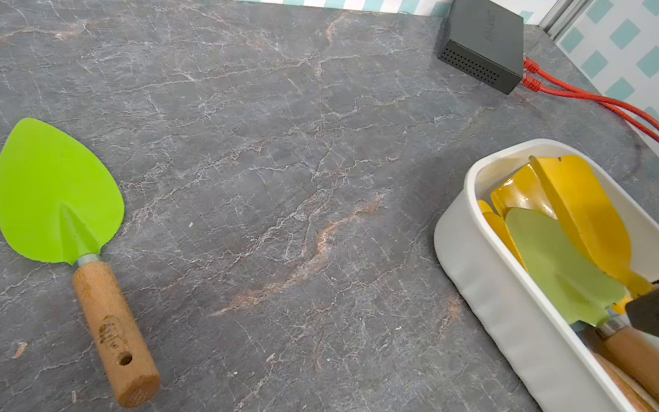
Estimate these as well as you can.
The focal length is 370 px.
- I need to know: is the spot at column 63, row 123 over 10cm from the camera? True or false?
- True
- I'm wondering how far the spot at column 272, row 185 is from the spot at column 188, row 61. (Unit: cm) Roughly is fine. Tell me briefly.
- roughly 15cm
- How far away does the spot at column 272, row 185 sit from the point where this was shot, in cm? Roughly is fine. Tell me briefly.
- It's roughly 30cm from the lens.
- Using depth, how far is the spot at column 534, row 375 from the spot at column 153, row 113, in cm? Roughly is fine. Tell me briefly.
- Best guess: 34cm.
- Compute the depth of the spot at column 188, row 61 in camera coordinates. (Unit: cm) Roughly is fine. Tell me briefly.
- It's 35cm away.
